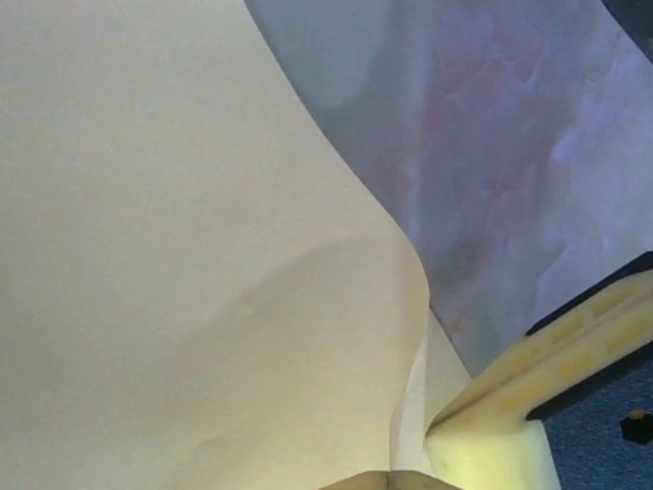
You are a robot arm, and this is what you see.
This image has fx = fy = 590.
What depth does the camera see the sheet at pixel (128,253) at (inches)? The camera sees the sheet at pixel (128,253) at a depth of 4.4 in.
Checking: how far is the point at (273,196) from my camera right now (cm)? From the lens, the point at (273,196) is about 13.0 cm away.
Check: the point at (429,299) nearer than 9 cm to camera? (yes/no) No
